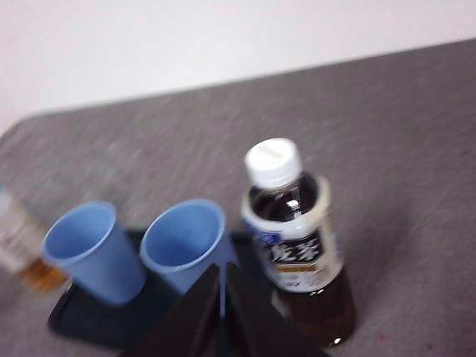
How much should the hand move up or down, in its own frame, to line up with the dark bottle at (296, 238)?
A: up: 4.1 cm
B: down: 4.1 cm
B
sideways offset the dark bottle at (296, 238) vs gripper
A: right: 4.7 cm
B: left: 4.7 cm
A
